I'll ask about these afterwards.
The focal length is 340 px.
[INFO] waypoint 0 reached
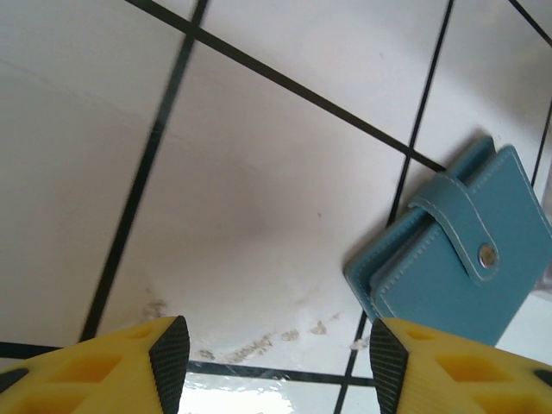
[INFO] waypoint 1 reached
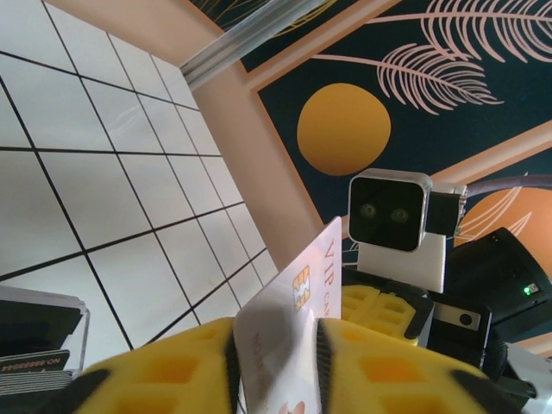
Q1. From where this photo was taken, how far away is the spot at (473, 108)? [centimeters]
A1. 60.7 cm

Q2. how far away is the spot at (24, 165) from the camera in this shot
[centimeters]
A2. 28.2 cm

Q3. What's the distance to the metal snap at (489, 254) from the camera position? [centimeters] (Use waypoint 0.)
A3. 14.6 cm

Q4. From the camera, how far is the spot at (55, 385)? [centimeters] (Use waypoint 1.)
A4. 17.2 cm

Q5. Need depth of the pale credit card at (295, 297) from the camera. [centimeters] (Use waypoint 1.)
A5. 10.4 cm

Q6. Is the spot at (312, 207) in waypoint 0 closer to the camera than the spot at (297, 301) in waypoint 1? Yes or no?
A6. no

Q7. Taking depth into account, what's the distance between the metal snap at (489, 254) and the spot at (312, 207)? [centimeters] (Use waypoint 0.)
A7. 8.3 cm

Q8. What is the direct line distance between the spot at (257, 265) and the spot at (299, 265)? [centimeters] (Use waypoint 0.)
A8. 1.7 cm

